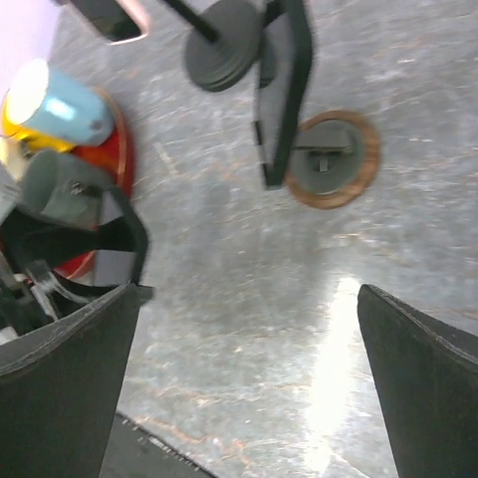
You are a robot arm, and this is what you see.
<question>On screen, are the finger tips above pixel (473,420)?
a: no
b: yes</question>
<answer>b: yes</answer>
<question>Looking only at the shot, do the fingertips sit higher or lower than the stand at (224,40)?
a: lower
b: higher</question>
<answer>a: lower</answer>
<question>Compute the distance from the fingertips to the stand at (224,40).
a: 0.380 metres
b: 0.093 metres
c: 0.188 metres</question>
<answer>a: 0.380 metres</answer>
